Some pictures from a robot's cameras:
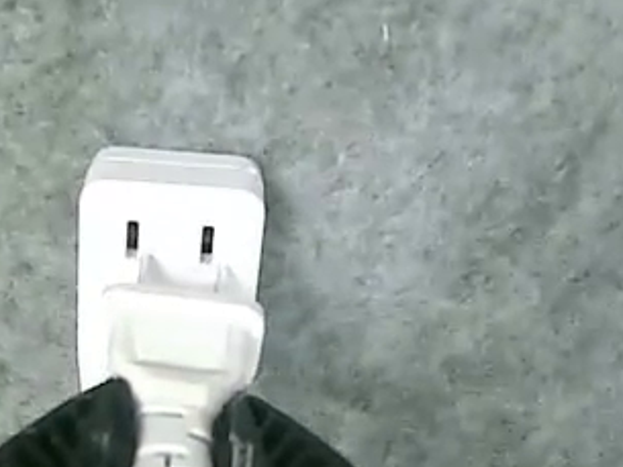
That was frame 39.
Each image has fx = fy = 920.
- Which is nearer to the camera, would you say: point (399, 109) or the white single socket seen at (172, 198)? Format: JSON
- {"value": "white single socket seen at (172, 198)"}
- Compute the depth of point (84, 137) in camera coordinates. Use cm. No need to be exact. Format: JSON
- {"value_cm": 16}
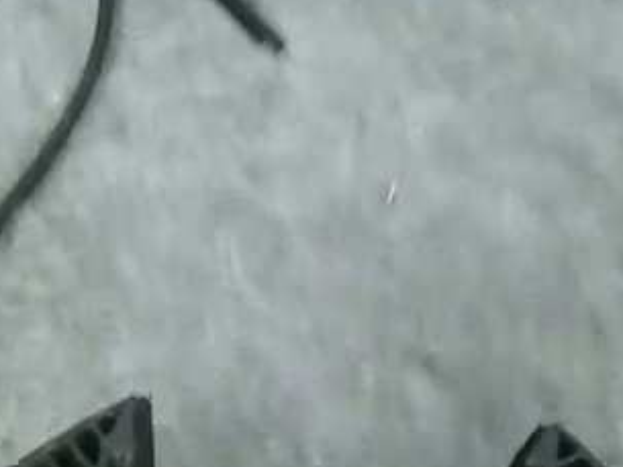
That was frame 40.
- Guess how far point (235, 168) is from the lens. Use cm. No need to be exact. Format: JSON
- {"value_cm": 19}
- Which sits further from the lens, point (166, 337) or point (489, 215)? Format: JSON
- {"value": "point (489, 215)"}
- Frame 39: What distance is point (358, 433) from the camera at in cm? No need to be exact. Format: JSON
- {"value_cm": 18}
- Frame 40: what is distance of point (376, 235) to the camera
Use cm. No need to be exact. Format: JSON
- {"value_cm": 19}
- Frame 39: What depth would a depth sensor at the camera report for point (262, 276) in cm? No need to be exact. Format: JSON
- {"value_cm": 17}
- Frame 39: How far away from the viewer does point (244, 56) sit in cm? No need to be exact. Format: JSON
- {"value_cm": 15}
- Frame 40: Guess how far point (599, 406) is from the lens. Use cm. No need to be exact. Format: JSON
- {"value_cm": 19}
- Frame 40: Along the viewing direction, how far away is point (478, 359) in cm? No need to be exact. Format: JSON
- {"value_cm": 18}
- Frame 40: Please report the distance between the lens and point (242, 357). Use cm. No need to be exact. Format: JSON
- {"value_cm": 17}
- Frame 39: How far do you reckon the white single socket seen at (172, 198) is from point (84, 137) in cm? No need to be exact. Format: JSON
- {"value_cm": 3}
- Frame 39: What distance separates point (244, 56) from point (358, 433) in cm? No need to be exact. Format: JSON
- {"value_cm": 8}
